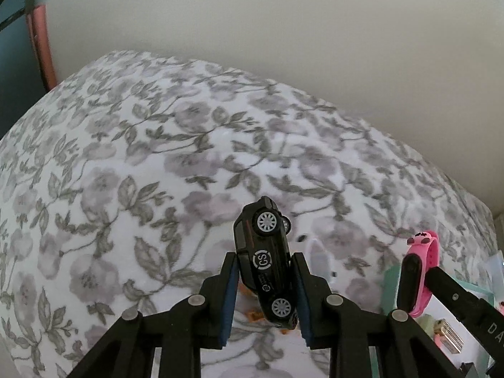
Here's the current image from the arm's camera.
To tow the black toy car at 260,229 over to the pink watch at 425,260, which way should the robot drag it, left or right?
right

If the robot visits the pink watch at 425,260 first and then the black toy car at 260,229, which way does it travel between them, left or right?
left

